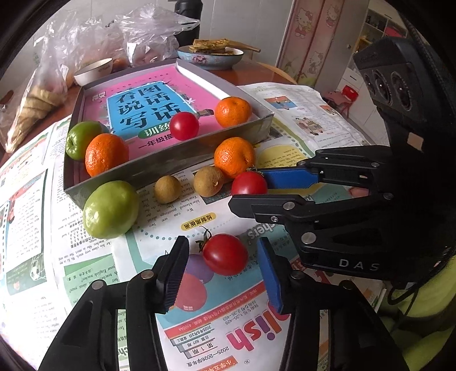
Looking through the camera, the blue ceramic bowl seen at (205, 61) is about 33.3 cm away.
